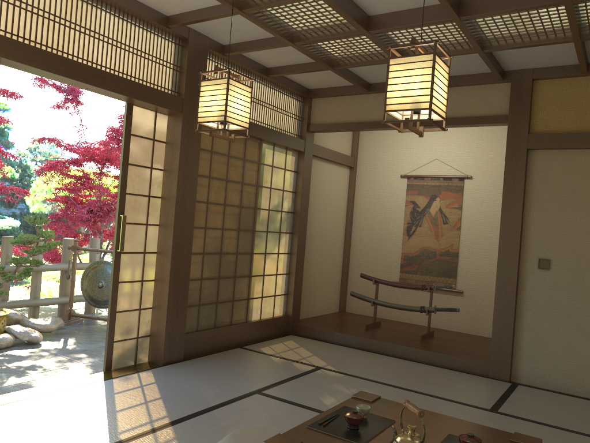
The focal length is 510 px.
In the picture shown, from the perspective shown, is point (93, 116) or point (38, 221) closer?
point (38, 221)

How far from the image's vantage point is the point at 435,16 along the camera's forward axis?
379 cm

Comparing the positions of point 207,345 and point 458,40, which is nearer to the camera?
point 458,40

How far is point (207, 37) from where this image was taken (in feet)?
15.5

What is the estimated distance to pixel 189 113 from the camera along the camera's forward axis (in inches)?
180

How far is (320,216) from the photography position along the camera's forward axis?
679 centimetres

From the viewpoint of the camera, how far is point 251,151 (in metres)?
5.51

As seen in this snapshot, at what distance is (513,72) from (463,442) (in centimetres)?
386

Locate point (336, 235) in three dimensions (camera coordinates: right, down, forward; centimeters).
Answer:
(59, 19, 720)

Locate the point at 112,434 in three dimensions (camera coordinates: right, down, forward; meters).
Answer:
(-1.08, 1.26, 3.02)

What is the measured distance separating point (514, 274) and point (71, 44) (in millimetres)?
4279

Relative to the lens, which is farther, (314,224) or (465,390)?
(314,224)

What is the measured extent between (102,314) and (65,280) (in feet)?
2.28

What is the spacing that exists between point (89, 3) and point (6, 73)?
673 cm

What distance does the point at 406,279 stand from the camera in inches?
272

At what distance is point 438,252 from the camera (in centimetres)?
670

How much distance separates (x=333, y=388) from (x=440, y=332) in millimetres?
2636

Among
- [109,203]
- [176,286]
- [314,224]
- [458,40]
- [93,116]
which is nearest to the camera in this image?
[458,40]

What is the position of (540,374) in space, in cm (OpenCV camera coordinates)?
(229, 142, 477)

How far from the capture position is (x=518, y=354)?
488 cm

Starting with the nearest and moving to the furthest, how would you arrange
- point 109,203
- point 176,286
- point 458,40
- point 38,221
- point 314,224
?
point 458,40 → point 176,286 → point 38,221 → point 314,224 → point 109,203

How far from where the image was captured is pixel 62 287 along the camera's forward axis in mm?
6717

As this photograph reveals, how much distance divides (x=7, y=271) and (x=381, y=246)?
4.61 meters
